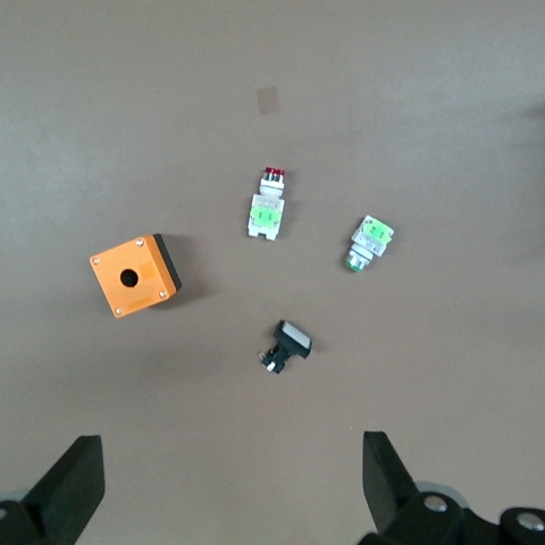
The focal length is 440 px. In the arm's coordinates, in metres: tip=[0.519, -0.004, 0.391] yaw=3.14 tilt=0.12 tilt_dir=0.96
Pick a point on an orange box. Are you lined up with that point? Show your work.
Orange box: pixel (137, 277)
Spot straight below the gripper: (277, 267)
Error right in the image ≈ -0.163 m
Error up in the image ≈ -0.003 m
Image right, in the arm's axes = (cos(yaw), sin(yaw)) = (cos(3.14), sin(3.14)) = (-1.000, 0.002)
Image up, in the arm's axes = (-sin(yaw), cos(yaw)) = (-0.002, -1.000)
Move = error right · image right + error up · image up = -0.163 · (-1.000, 0.002) + (-0.003) · (-0.002, -1.000) = (0.163, 0.003) m
New position = tip + move = (0.519, -0.004) + (0.163, 0.003) = (0.682, -0.001) m
Length of the move = √(0.163² + 0.003²) = 0.163 m
Lined up (within 0.02 m)? 0.163 ≥ 0.02, so no
